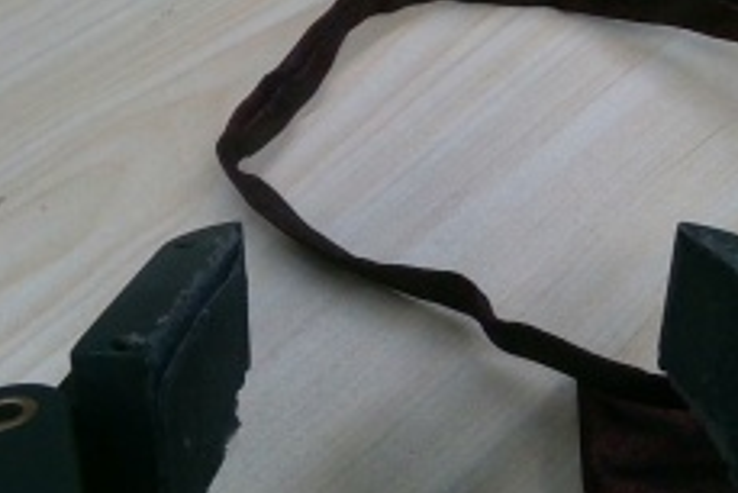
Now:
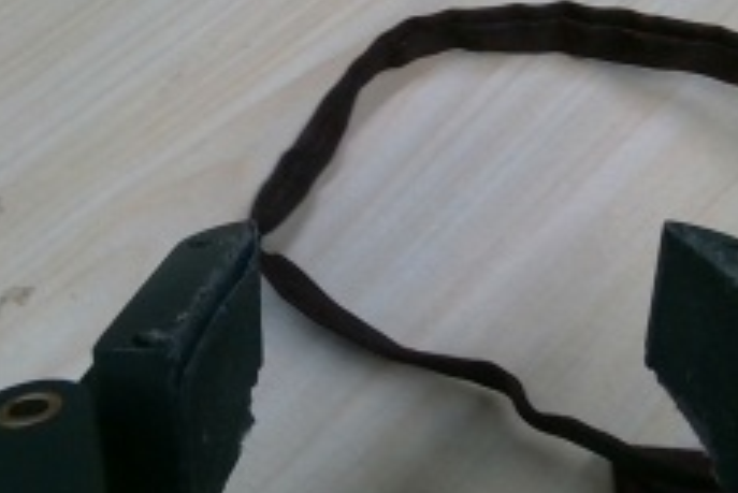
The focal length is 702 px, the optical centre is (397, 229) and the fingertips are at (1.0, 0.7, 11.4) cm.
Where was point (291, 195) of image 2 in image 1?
[271, 120]
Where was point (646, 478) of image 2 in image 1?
[609, 397]
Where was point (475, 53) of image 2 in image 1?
[464, 4]
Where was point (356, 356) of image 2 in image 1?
[325, 275]
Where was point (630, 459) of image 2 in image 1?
[594, 377]
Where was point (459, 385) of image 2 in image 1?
[428, 307]
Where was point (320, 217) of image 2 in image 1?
[299, 144]
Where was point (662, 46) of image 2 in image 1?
out of view
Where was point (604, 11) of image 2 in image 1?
out of view
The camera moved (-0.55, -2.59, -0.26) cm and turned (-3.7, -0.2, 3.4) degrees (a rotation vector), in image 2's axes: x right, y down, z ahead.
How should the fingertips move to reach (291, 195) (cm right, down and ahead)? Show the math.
Match in image 1: (271, 120)
Lens distortion: small
Corrected for the turn = (271, 120) rotated by (3.7, 0.2, -3.4) degrees = (264, 81)
Shift in y = 81 - 195 = -114 px
Pixels from centre = 81 - 229 = -148 px
Depth = (focal length · move down - pixels from centre · move ahead) / shift = (702 · (-2.59) - (-148) · (-0.26)) / (-114) = (-1818.18 - 38.48) / (-114) = -1856.66 / (-114) = 16.3 cm
Right of the camera = (x - centre x) · depth / focal length = (291 - 397) · 16.3 / 702 = -2.5 cm
Down from the camera = (y - centre y) · depth / focal length = (195 - 229) · 16.3 / 702 = -0.8 cm
Offset = (right, down, depth) - fingertips = (-2.5, -0.8, 16.3) - (1.0, 0.7, 11.4) = (-3.5, -1.5, 4.9) cm
Is that point where the fingertips would close? no
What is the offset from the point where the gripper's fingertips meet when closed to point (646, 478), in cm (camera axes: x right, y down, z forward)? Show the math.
Match in image 1: (609, 397)
Lens distortion: small
Corrected for the turn = (609, 397) rotated by (3.7, 0.2, -3.4) degrees = (617, 337)
Shift in y = 337 - 478 = -141 px
Pixels from centre = 337 - 229 = 108 px
Depth = (focal length · move down - pixels from centre · move ahead) / shift = (702 · (-2.59) - 108 · (-0.26)) / (-141) = (-1818.18 - (-28.08)) / (-141) = -1790.1 / (-141) = 12.7 cm
Right of the camera = (x - centre x) · depth / focal length = (646 - 397) · 12.7 / 702 = 4.5 cm
Down from the camera = (y - centre y) · depth / focal length = (478 - 229) · 12.7 / 702 = 4.5 cm
Offset = (right, down, depth) - fingertips = (4.5, 4.5, 12.7) - (1.0, 0.7, 11.4) = (3.5, 3.8, 1.3) cm
Is that point where the fingertips would close? no
